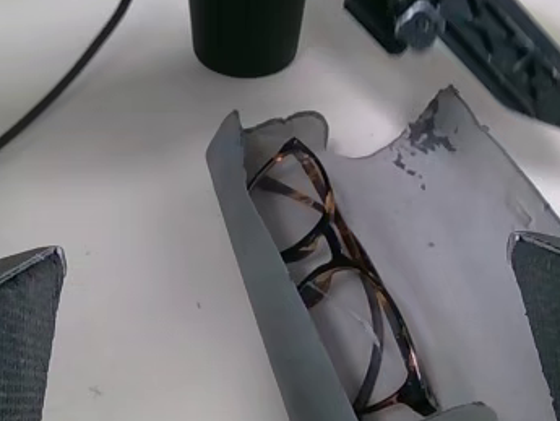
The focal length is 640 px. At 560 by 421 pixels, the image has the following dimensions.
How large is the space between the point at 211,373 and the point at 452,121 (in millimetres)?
166

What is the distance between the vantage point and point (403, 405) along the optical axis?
0.734 ft

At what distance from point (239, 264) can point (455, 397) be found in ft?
0.315

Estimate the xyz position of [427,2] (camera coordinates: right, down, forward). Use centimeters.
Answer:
(5.7, -8.1, 25.8)

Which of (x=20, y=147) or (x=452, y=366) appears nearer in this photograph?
(x=452, y=366)

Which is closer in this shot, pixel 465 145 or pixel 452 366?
pixel 452 366

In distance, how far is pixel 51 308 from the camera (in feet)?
0.305

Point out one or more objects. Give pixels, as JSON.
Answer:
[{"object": "wire-frame glasses", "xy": [336, 278]}]

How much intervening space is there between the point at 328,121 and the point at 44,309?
0.259 m

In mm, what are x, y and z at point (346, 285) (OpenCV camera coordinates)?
(26, 30, 260)

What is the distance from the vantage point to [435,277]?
26.6cm

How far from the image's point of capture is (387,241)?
278mm

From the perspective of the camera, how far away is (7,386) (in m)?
0.074

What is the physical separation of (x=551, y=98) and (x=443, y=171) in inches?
2.16

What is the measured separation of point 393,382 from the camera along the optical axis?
23.0cm

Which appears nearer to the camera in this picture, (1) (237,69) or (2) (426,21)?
(2) (426,21)

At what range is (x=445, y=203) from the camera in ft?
0.947

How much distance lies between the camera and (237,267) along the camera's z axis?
10.34 inches
